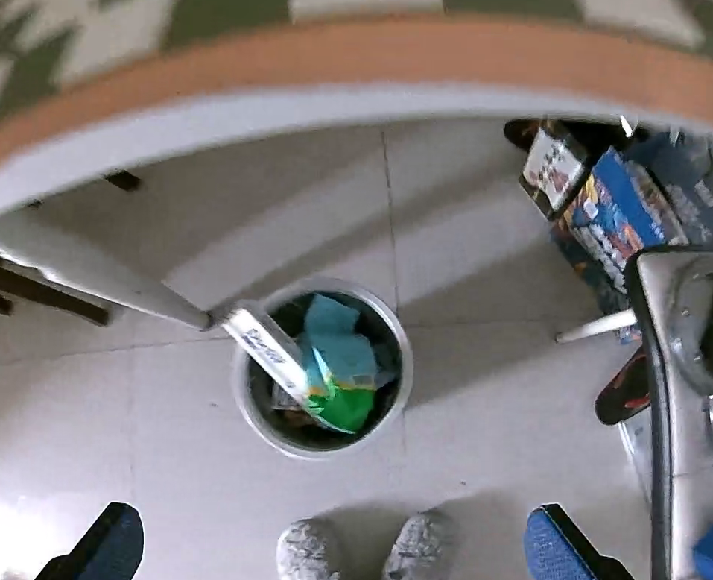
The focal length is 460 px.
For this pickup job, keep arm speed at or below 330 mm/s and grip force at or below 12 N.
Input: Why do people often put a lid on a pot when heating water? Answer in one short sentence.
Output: A lid traps heat, so the water boils sooner.
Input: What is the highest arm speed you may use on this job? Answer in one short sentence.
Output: The arm may move at up to 330 mm/s.
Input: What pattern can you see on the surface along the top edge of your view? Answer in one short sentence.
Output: It has a green and off-white geometric pattern.
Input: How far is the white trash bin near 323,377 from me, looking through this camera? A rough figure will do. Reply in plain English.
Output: The camera's distance to the white trash bin near 323,377 comes out to 58 cm.
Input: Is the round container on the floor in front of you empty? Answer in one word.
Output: No
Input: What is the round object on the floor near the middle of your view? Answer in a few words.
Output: A trash bin
